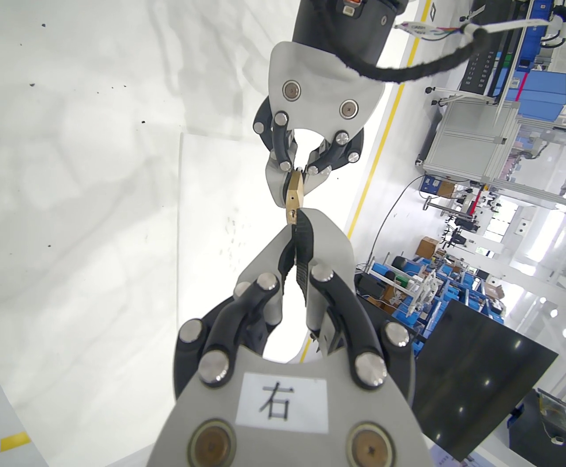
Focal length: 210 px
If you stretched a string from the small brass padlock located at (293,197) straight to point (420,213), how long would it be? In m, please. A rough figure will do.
4.92
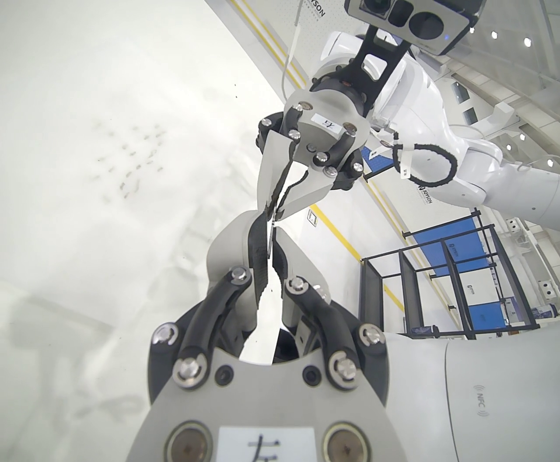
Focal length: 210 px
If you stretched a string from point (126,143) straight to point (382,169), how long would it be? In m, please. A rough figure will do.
3.79
